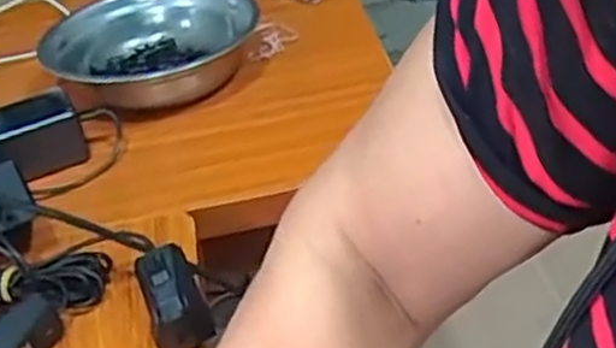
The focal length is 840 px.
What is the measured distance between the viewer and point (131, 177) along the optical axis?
0.684 meters

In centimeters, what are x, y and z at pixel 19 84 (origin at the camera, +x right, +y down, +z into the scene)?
(-30.3, -9.4, 90.4)

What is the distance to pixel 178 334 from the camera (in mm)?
504

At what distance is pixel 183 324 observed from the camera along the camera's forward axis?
502 mm

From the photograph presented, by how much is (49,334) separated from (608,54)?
41.5cm

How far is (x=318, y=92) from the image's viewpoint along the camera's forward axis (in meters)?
0.763

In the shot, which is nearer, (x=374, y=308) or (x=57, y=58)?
(x=374, y=308)

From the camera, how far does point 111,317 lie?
0.559 metres

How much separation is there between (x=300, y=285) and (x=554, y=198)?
110 millimetres

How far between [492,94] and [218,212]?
1.381 ft

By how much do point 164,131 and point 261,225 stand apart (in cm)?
13.8

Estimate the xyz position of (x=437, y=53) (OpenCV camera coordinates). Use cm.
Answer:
(4.2, -3.9, 26.8)

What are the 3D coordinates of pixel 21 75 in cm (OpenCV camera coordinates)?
(-29.9, -10.3, 89.6)

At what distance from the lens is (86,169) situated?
2.307ft

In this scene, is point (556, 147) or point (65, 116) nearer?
point (556, 147)

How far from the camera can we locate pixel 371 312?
1.080 feet

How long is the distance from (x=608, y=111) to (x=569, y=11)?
3.2cm

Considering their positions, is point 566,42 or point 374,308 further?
point 374,308

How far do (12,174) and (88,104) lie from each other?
0.593ft

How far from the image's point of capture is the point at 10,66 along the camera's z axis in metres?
0.883

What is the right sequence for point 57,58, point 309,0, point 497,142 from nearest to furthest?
point 497,142, point 57,58, point 309,0

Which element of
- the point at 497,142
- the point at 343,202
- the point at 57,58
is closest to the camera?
the point at 497,142

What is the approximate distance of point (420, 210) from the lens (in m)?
0.291
